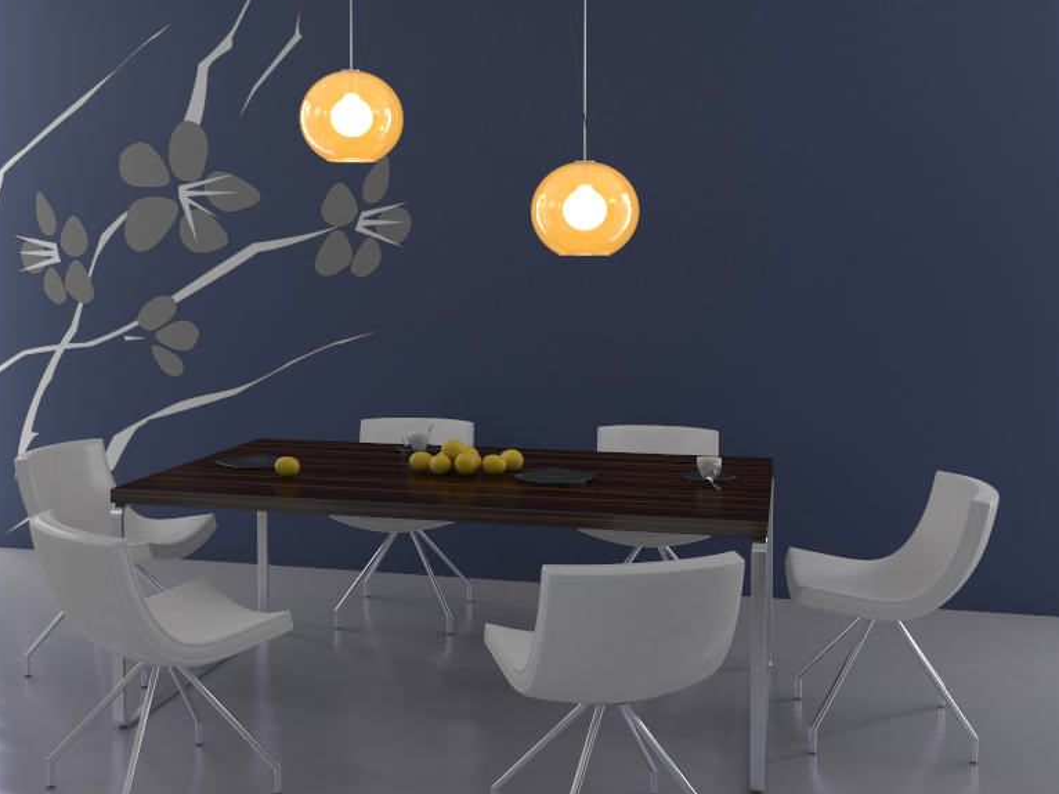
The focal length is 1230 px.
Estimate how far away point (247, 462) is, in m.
4.350
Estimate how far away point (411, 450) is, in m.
4.649
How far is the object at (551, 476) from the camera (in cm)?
406.0
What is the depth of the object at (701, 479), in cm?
406.1
